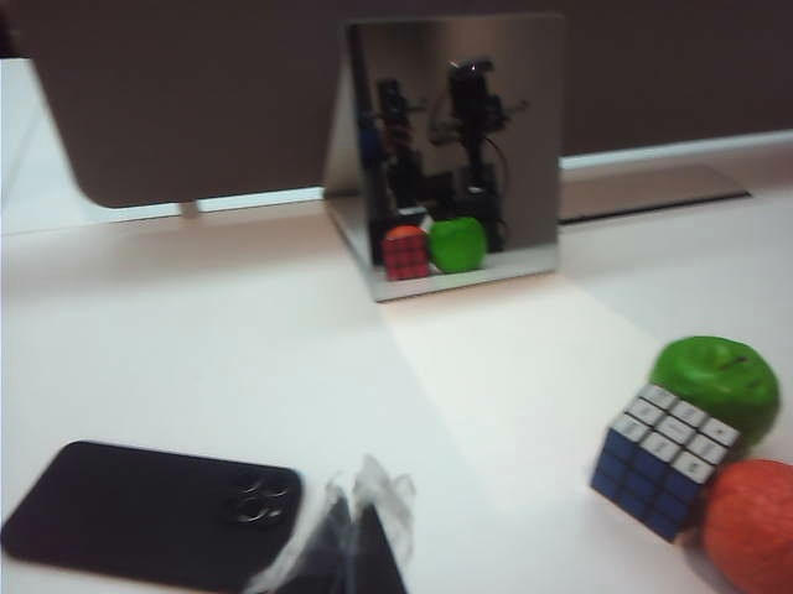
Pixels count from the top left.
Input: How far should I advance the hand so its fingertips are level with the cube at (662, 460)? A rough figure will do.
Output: Around 17 cm to go.
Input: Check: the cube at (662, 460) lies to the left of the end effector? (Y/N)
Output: N
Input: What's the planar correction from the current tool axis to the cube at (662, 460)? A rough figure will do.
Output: It's 15 cm right and 16 cm down in the gripper's frame.
